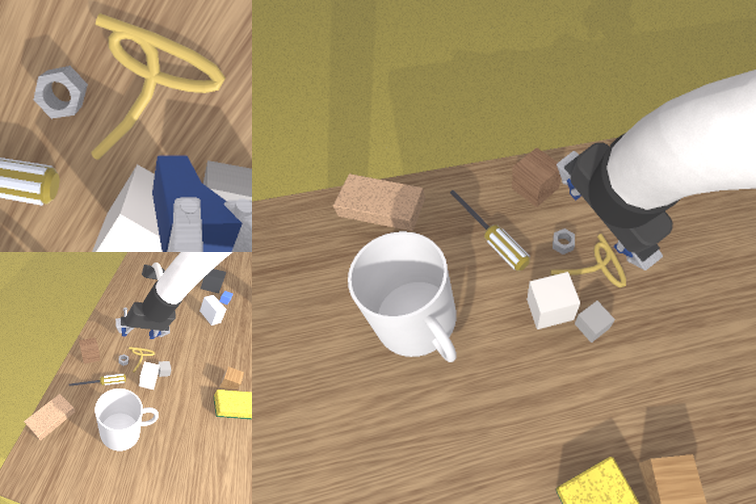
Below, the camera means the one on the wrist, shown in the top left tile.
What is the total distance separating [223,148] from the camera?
21.2 centimetres

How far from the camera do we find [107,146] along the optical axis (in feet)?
0.72

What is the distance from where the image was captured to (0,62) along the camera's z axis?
218 mm

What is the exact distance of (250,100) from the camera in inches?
7.76
